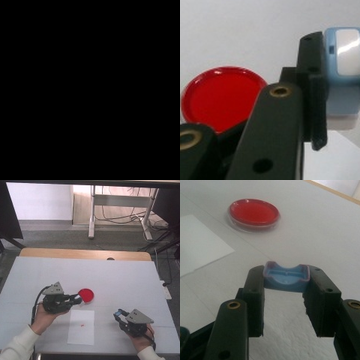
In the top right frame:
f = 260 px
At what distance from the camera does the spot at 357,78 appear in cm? Approx. 9.3 centimetres.
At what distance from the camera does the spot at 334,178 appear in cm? Approx. 21.0 centimetres.
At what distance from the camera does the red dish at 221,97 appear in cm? Approx. 24.3 centimetres.
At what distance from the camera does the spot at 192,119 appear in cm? Approx. 22.5 centimetres.
